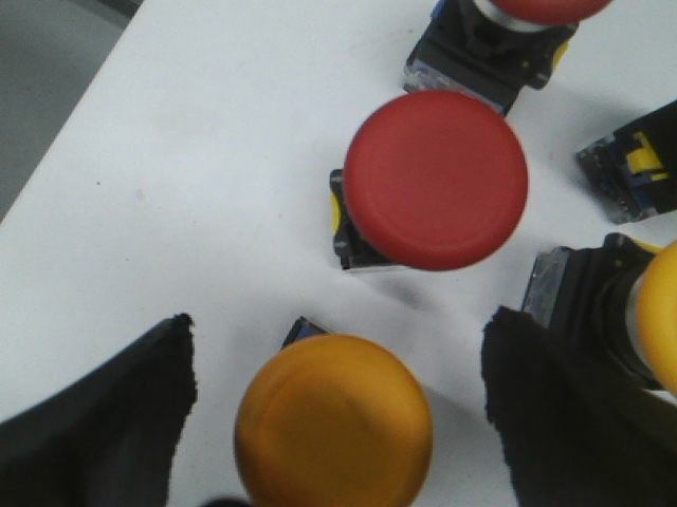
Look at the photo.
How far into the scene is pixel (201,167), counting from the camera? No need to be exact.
180 millimeters
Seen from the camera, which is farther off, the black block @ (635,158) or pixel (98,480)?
The black block @ (635,158)
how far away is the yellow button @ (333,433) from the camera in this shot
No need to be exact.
98 millimeters
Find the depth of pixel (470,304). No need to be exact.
176 millimeters
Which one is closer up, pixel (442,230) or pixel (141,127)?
Pixel (442,230)
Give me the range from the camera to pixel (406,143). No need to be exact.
105 millimeters
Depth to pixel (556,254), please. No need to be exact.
164 millimeters
